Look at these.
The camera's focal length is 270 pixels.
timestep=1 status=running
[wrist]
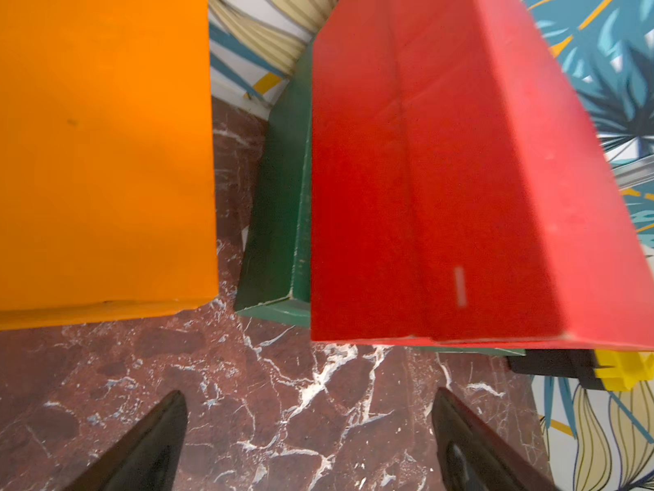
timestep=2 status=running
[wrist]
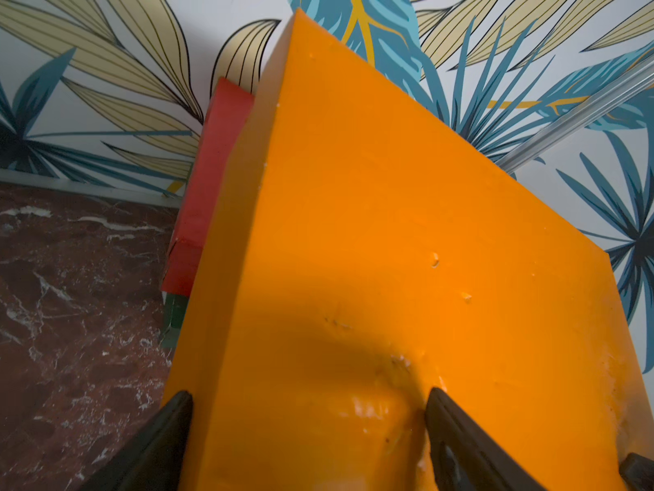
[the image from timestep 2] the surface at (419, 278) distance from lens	11.4 centimeters
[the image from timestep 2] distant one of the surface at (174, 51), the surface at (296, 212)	the surface at (174, 51)
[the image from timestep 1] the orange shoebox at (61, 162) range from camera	11.7 centimeters
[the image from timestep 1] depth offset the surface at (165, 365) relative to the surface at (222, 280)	-4.7 centimeters
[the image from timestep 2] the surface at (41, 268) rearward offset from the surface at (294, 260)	26.6 centimeters
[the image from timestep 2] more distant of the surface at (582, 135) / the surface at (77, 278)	the surface at (582, 135)
